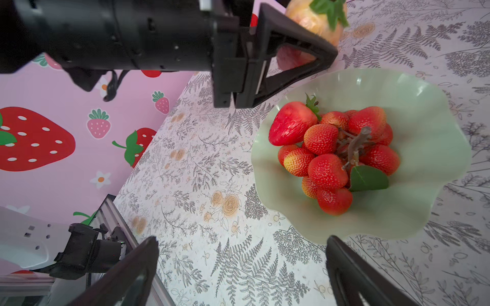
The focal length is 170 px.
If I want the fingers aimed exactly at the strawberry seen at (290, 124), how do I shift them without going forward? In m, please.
right 0.073 / up 0.005
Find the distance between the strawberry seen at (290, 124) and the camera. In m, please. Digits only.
0.250
